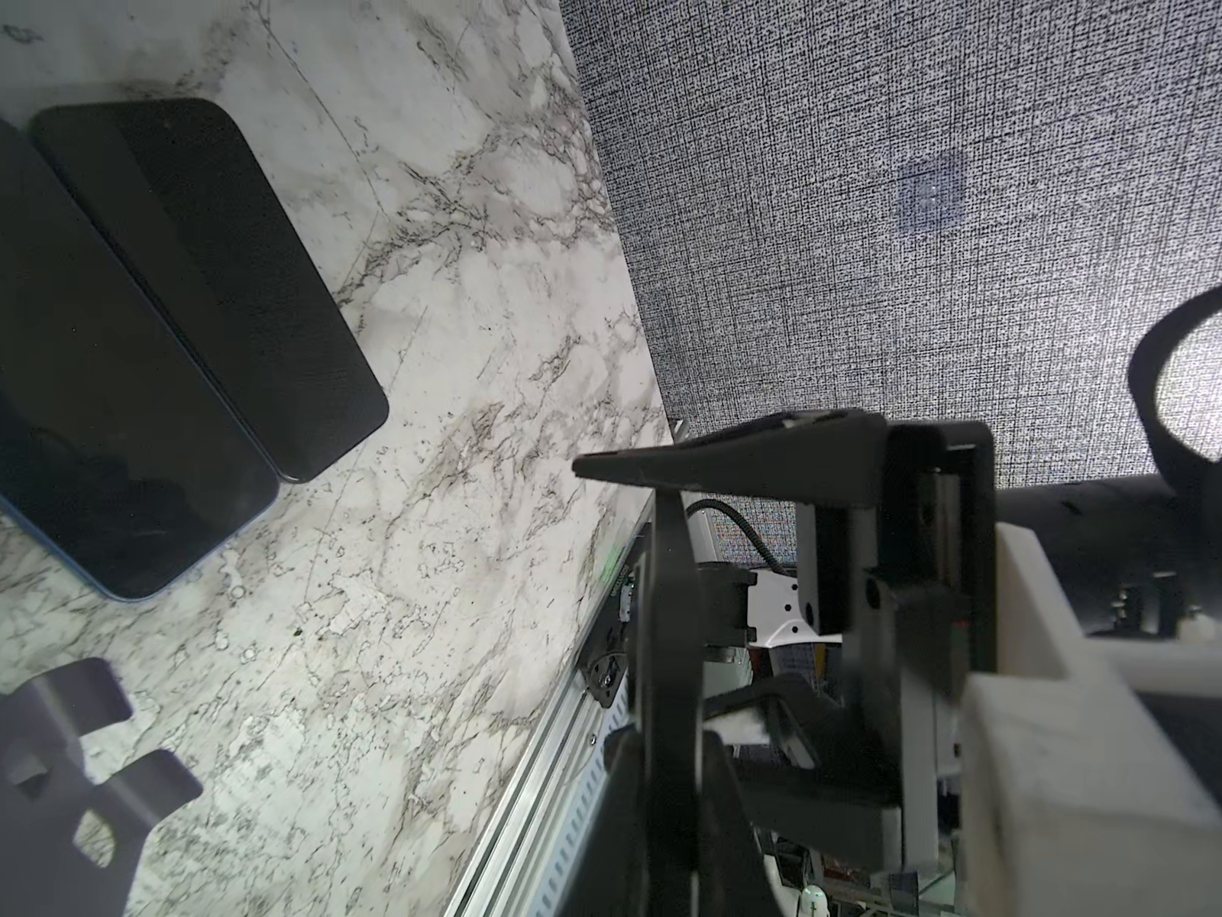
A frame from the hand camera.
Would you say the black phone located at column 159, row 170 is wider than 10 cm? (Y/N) N.
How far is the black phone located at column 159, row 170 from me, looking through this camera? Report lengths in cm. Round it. 20 cm.
